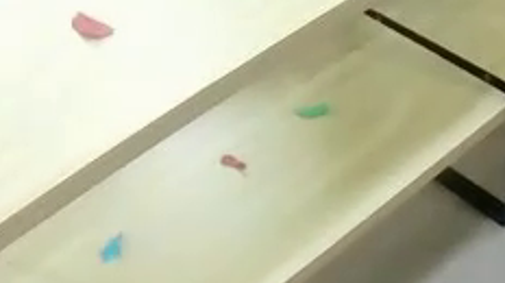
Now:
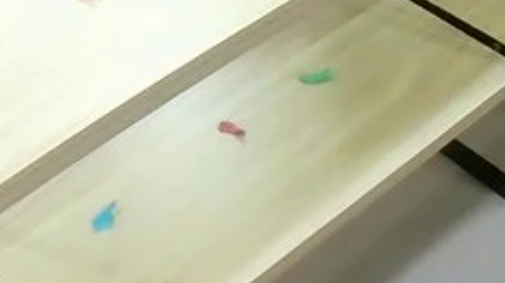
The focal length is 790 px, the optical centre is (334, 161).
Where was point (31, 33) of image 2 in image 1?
[41, 73]
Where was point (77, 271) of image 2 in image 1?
out of view
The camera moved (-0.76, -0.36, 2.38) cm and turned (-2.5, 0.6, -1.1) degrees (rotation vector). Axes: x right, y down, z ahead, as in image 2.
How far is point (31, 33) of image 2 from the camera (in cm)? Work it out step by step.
Same point in image 1: (41, 73)
Lens distortion: too large to triangulate
Depth ~ 38.3 cm
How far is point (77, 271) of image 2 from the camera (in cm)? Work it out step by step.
Same point in image 1: out of view, so can't triangulate
Depth ~ 50.6 cm
